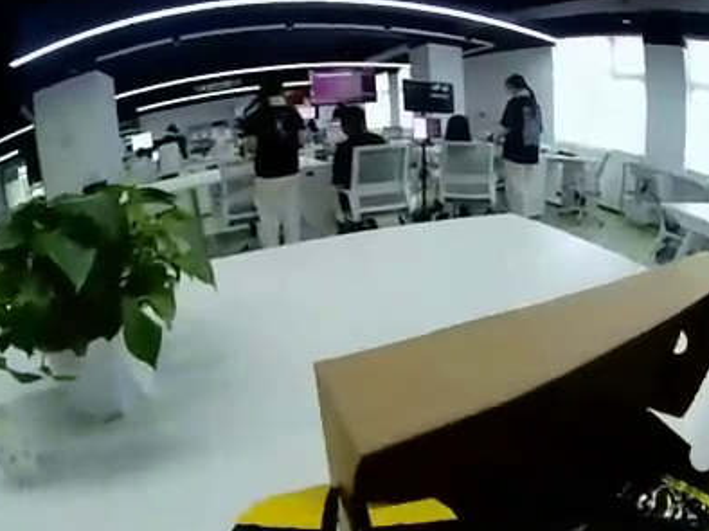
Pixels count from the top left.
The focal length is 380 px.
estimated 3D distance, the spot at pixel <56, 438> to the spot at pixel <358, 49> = 288.6 inches
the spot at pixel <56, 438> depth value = 14.2 inches
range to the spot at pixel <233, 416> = 16.4 inches
